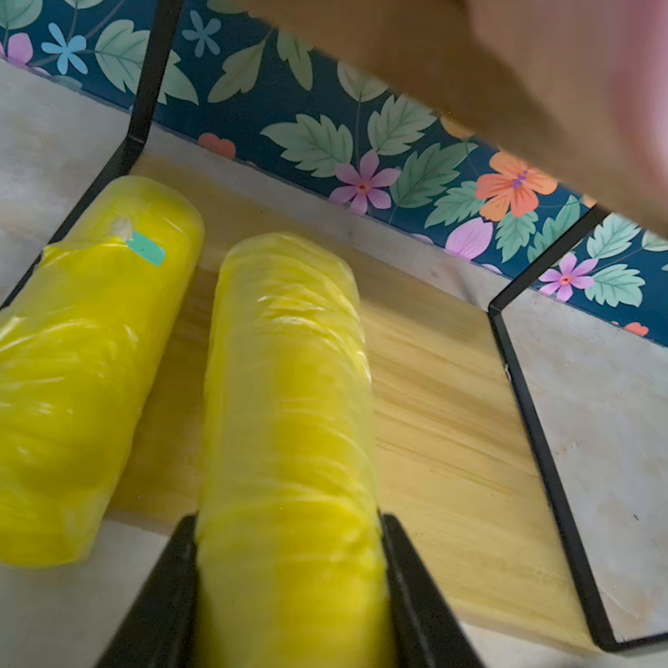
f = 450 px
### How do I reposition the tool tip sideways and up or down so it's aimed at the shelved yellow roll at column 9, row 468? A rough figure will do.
Adjust 7 cm left and 0 cm up.

